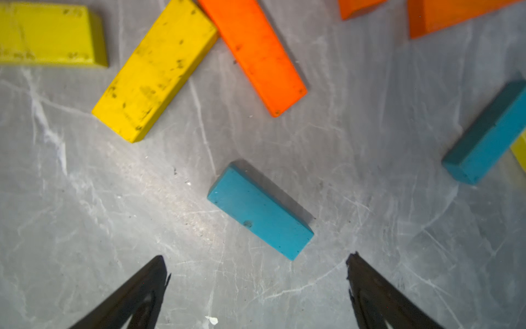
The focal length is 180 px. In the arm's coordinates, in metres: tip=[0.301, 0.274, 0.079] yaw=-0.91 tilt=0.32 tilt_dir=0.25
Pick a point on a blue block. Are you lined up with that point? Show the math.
Blue block: pixel (236, 194)
Spot straight below the gripper: (250, 219)
Offset right in the image ≈ -0.010 m
Offset up in the image ≈ 0.019 m
Image right, in the arm's axes = (cos(yaw), sin(yaw)) = (cos(-0.91), sin(-0.91)) = (0.614, -0.790)
Image up, in the arm's axes = (-sin(yaw), cos(yaw)) = (0.790, 0.614)
Move = offset right · image right + offset up · image up = -0.010 · (0.614, -0.790) + 0.019 · (0.790, 0.614) = (0.009, 0.020) m
New position = tip + move = (0.301, 0.274) + (0.009, 0.020) = (0.310, 0.294) m
Distance to move = √(0.009² + 0.020²) = 0.022 m
Lined up (within 0.02 m)? 0.022 ≥ 0.02, so no
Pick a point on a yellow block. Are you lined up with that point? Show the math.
Yellow block: pixel (48, 33)
Spot straight below the gripper: (250, 219)
Offset right in the image ≈ -0.117 m
Offset up in the image ≈ 0.115 m
Image right, in the arm's axes = (cos(yaw), sin(yaw)) = (cos(-0.91), sin(-0.91)) = (0.614, -0.790)
Image up, in the arm's axes = (-sin(yaw), cos(yaw)) = (0.790, 0.614)
Move = offset right · image right + offset up · image up = -0.117 · (0.614, -0.790) + 0.115 · (0.790, 0.614) = (0.019, 0.163) m
New position = tip + move = (0.301, 0.274) + (0.019, 0.163) = (0.320, 0.437) m
Distance to move = √(0.019² + 0.163²) = 0.164 m
Lined up (within 0.02 m)? 0.164 ≥ 0.02, so no
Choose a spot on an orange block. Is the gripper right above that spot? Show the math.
Orange block: pixel (251, 39)
Spot straight below the gripper: (250, 219)
Offset right in the image ≈ 0.000 m
Offset up in the image ≈ 0.119 m
Image right, in the arm's axes = (cos(yaw), sin(yaw)) = (cos(-0.91), sin(-0.91)) = (0.614, -0.790)
Image up, in the arm's axes = (-sin(yaw), cos(yaw)) = (0.790, 0.614)
Move = offset right · image right + offset up · image up = 0.000 · (0.614, -0.790) + 0.119 · (0.790, 0.614) = (0.094, 0.073) m
New position = tip + move = (0.301, 0.274) + (0.094, 0.073) = (0.395, 0.347) m
Distance to move = √(0.094² + 0.073²) = 0.119 m
Lined up (within 0.02 m)? 0.119 ≥ 0.02, so no
